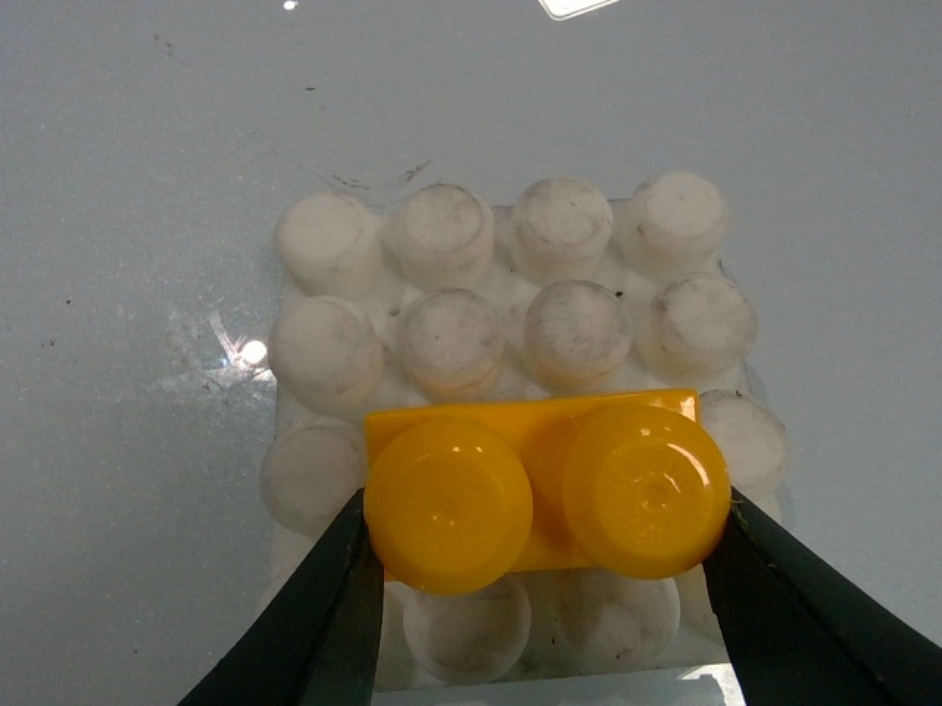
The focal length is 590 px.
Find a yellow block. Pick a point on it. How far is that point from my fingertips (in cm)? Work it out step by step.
Where the fingertips would meet: at (522, 485), depth ≈ 10.2 cm
Yellow block: at (486, 491), depth ≈ 8.1 cm
Forward = object depth − fingertip depth = 8.1 − 10.2 = -2.1 cm
Right of the fingertips ≈ -0.7 cm
Down from the fingertips ≈ -0.3 cm
Straight-line distance = √(forward² + right² + down²) = √((-2.1)² + (-0.7)² + (-0.3)²) = 2.2 cm
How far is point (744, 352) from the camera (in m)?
0.133
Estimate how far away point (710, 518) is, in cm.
8.1
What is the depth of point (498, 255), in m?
0.148
